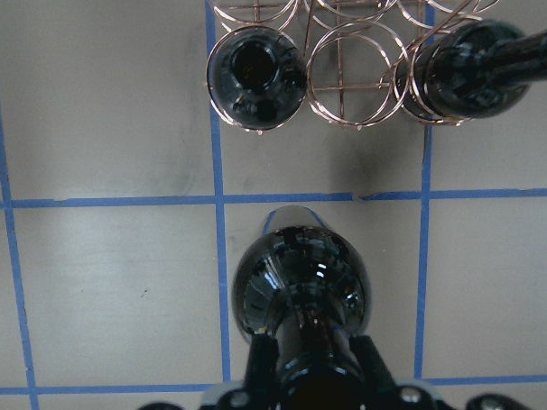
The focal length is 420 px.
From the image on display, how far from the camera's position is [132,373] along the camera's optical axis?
1.715 ft

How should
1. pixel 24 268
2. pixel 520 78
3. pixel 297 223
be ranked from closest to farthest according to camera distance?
pixel 297 223
pixel 520 78
pixel 24 268

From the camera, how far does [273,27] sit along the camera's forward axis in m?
0.45

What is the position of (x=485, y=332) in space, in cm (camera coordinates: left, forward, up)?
(-26.1, 50.7, -15.8)

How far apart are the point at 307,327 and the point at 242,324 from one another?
0.07m

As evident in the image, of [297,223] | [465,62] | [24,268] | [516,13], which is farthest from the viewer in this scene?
[24,268]

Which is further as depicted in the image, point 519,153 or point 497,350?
point 497,350

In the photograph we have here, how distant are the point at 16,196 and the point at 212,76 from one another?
316 millimetres

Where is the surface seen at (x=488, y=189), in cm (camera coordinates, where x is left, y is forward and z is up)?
(-24.9, 47.7, 1.8)

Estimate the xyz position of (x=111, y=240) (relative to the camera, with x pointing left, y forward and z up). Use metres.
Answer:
(0.190, 0.493, -0.041)

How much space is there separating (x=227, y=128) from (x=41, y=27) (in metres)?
0.23

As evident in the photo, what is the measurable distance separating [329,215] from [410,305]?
0.491 feet

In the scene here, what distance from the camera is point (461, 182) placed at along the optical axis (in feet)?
1.56

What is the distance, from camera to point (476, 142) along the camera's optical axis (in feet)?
1.54

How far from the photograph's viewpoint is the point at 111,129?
0.47m

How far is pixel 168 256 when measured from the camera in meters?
0.50

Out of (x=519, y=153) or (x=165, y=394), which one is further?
(x=165, y=394)

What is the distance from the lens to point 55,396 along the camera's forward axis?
53.0cm

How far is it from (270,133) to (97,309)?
29.7 cm

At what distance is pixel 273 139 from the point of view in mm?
471

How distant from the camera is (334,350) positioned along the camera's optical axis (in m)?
0.12

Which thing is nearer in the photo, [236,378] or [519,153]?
[519,153]
